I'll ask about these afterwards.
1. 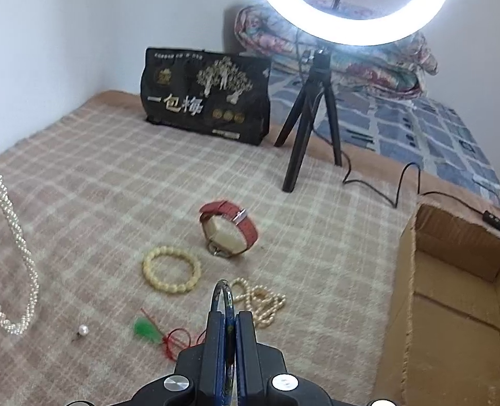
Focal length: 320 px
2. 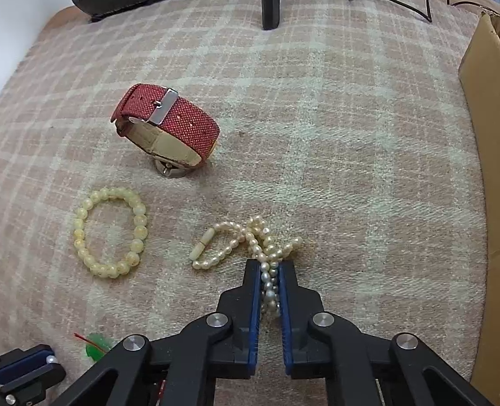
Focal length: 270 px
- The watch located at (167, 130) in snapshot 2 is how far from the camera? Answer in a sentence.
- The camera is separated from the watch located at (167, 130) in snapshot 2 by 11 cm.
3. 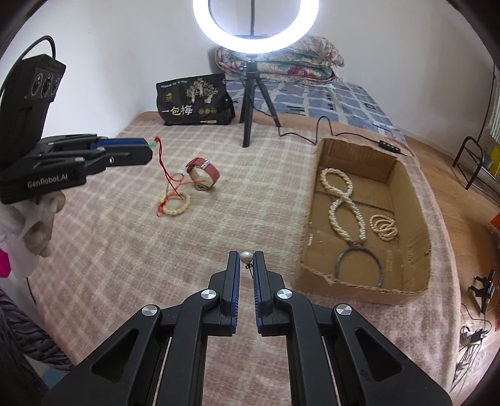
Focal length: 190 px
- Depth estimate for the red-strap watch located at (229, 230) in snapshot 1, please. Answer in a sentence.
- From the lens, the red-strap watch located at (229, 230) in snapshot 1 is about 30 cm away.
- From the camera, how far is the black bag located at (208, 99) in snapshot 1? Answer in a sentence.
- From the lens, the black bag located at (208, 99) in snapshot 1 is about 51 cm away.
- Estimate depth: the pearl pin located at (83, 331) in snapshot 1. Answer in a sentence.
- The pearl pin located at (83, 331) in snapshot 1 sits 22 cm from the camera.
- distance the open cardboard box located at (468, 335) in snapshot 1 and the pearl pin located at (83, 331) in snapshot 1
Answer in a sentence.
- Going straight from the open cardboard box located at (468, 335) in snapshot 1 to the pearl pin located at (83, 331) in snapshot 1 covers 37 cm.
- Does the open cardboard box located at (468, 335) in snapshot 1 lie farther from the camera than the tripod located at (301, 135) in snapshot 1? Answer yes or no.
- no
